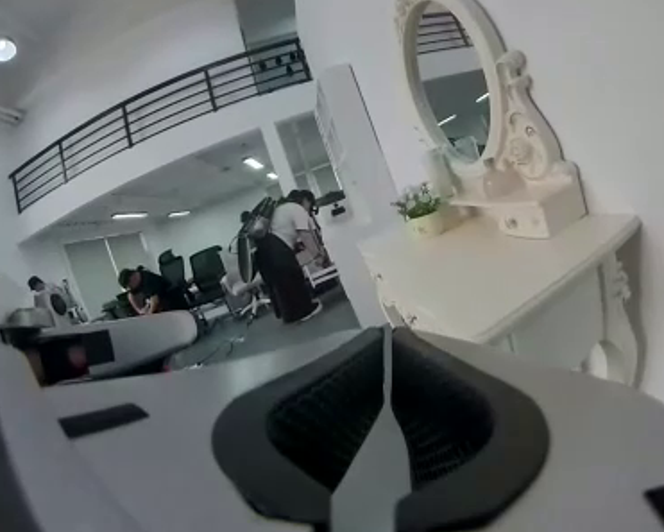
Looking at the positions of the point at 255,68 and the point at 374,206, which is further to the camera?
the point at 255,68

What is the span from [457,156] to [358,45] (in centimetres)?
110.5

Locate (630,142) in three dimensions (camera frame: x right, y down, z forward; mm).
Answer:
(528, -192, 264)

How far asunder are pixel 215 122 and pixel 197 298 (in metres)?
2.555

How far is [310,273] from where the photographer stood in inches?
106.81

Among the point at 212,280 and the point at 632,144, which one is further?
the point at 212,280

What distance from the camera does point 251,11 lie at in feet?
11.328

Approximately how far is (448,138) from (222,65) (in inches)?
173.39

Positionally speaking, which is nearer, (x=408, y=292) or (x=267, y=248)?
(x=408, y=292)

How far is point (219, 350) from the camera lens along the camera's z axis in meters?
2.952

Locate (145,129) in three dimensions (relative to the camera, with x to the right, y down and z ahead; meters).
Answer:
(-3.109, -1.971, 3.736)

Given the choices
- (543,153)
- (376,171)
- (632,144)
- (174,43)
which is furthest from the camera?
(174,43)

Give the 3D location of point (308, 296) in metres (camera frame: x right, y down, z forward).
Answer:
(-0.231, 0.302, 2.772)

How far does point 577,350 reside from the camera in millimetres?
390

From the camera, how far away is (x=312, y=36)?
2.472 meters

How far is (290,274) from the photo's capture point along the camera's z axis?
267.6 cm

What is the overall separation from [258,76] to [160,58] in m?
1.831

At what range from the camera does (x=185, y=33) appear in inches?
133.96

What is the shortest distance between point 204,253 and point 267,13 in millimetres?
4108

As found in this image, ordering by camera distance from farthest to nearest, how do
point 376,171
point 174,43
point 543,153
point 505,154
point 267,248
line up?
point 174,43
point 267,248
point 376,171
point 505,154
point 543,153

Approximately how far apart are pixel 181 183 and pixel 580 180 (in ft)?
17.921

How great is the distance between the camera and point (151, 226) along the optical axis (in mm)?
4736

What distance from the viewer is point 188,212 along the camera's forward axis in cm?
466.1
